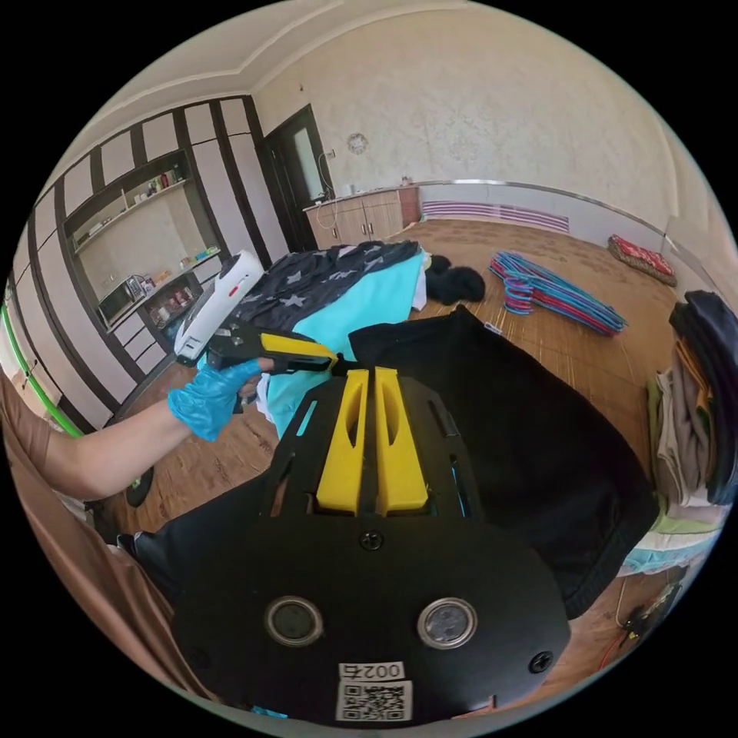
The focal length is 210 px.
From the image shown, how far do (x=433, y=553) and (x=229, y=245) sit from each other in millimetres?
3752

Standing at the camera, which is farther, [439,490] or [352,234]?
[352,234]

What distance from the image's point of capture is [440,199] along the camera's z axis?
1775 mm

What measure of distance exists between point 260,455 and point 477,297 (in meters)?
1.313

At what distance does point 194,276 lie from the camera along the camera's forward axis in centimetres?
222.6

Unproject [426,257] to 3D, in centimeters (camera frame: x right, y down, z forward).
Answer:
(18.4, -40.3, 66.8)

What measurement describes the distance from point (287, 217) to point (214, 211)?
1204 millimetres

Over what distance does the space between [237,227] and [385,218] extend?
230.4cm

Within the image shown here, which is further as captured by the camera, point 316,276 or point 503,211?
point 503,211

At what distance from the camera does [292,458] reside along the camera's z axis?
0.231 ft

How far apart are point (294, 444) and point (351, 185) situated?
318.8cm

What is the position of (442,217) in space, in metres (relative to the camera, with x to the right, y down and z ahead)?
(0.743, -1.676, 1.882)

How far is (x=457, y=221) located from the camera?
68.36 inches

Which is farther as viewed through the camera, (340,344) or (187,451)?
(187,451)

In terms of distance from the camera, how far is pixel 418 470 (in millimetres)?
67

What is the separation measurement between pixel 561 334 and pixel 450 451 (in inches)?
24.41

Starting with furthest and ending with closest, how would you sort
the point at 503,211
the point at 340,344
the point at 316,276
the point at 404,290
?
1. the point at 503,211
2. the point at 316,276
3. the point at 404,290
4. the point at 340,344

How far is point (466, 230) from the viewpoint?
1.408 metres

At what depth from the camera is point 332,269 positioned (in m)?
0.786

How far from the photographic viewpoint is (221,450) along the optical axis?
1.165 m

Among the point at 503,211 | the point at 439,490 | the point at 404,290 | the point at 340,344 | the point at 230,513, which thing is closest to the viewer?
the point at 439,490

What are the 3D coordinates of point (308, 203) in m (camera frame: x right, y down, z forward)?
(-1.007, -2.658, 2.656)

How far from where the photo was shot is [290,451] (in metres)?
0.072
